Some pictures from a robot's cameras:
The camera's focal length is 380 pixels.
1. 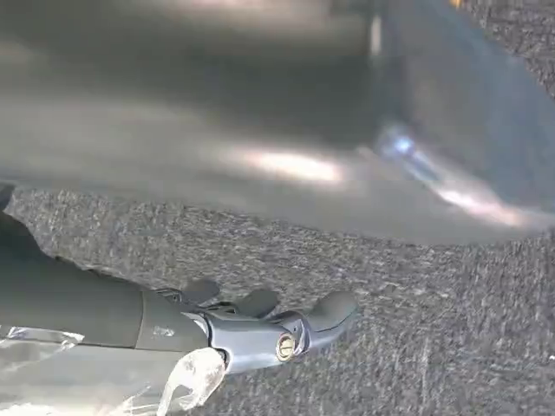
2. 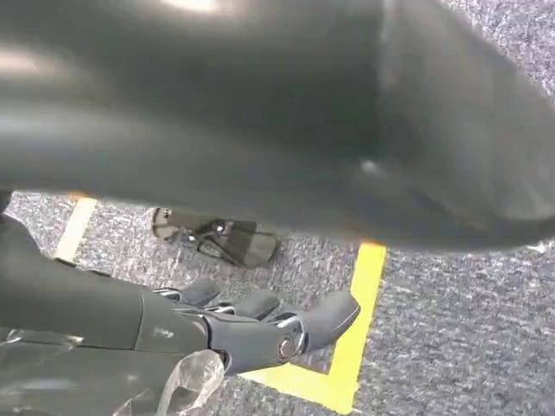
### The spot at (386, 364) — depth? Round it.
around 0.46 metres

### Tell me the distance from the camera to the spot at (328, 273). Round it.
around 0.49 metres

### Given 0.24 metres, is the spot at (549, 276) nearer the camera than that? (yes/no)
no

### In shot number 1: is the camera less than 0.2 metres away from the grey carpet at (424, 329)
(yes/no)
no

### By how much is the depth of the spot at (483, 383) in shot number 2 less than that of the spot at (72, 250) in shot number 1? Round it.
0.10 metres

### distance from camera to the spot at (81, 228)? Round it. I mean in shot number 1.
around 0.55 metres

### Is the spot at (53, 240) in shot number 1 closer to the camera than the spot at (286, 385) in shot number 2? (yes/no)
no

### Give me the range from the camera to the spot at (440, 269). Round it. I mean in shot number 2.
around 0.48 metres

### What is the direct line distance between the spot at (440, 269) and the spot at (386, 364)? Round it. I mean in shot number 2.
around 0.13 metres

